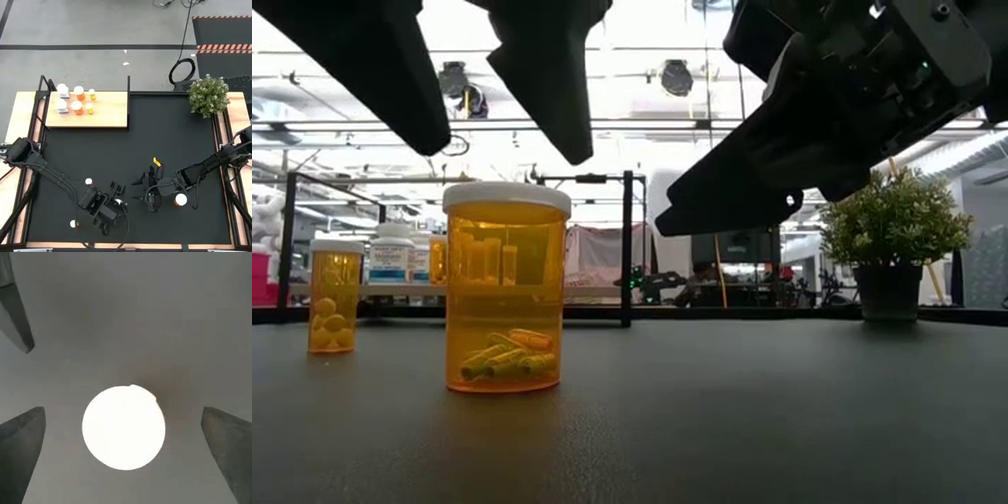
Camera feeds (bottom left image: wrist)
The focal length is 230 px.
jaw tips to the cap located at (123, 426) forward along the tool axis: 0.5 in
